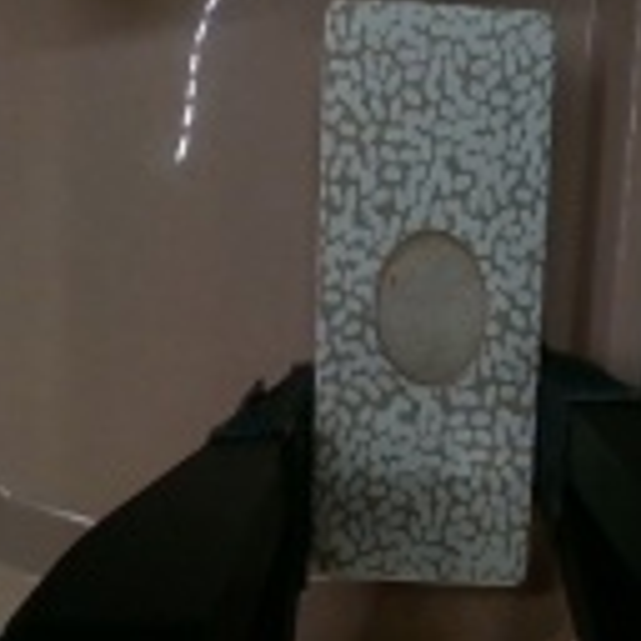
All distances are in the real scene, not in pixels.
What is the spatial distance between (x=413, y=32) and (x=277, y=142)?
35 mm

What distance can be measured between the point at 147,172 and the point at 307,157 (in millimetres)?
30

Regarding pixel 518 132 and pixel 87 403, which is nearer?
pixel 518 132

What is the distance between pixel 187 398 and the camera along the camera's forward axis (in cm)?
14.9

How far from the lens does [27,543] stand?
0.514ft

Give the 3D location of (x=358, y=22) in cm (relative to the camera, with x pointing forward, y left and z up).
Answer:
(11.2, -0.5, 3.2)

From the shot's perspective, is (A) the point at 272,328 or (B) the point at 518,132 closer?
(B) the point at 518,132

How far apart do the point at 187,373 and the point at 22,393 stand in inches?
1.37

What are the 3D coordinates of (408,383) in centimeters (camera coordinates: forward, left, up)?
(11.7, -1.3, -0.7)

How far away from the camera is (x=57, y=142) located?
15.0cm

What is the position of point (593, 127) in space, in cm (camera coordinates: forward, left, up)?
(12.7, -4.5, 2.4)

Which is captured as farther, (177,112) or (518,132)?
(177,112)

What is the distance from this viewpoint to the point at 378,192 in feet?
0.38

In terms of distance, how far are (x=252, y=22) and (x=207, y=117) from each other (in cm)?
1.5

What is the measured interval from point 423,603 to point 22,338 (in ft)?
0.28

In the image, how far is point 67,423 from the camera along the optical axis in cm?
15.6

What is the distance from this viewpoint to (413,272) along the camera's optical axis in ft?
0.38

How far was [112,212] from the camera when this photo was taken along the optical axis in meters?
0.15

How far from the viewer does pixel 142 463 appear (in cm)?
15.3

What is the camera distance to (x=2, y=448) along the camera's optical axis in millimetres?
160
